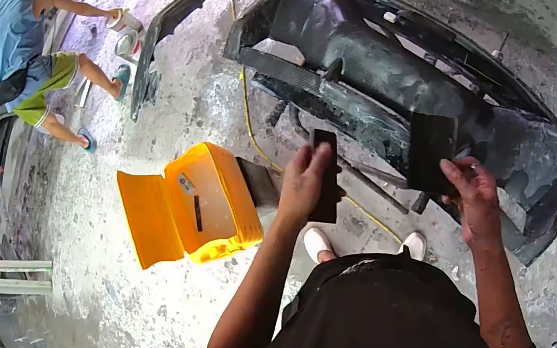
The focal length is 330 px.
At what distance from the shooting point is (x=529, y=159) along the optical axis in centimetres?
55.0

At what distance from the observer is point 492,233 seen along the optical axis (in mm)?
367

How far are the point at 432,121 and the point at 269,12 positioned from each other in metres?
0.531

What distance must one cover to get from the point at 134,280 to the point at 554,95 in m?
2.680

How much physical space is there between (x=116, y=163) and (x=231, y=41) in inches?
65.64

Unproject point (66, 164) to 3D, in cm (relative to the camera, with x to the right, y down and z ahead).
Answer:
(-176.0, -14.0, 230.2)

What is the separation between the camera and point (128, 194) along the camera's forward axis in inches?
40.90

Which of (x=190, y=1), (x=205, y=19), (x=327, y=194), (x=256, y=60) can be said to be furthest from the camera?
(x=205, y=19)

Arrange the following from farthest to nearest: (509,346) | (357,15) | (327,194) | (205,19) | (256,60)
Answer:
(205,19)
(256,60)
(357,15)
(327,194)
(509,346)

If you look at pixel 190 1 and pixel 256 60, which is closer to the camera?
pixel 256 60

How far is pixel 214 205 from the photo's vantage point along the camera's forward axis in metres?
1.235

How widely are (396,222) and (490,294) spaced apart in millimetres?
1037

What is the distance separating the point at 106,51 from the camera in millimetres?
2314

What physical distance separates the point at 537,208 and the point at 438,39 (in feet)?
1.443

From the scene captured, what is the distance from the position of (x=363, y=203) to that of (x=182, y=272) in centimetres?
106.6

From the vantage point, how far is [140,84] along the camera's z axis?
1081 millimetres

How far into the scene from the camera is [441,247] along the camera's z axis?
1.280 m

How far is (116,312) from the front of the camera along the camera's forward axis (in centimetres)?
196.3

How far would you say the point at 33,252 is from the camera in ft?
8.422

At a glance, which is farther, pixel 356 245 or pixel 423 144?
pixel 356 245

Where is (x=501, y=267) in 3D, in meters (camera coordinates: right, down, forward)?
(0.300, 0.118, 0.352)

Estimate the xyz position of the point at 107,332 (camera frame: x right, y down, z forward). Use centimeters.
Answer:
(-131.4, 113.1, 199.7)
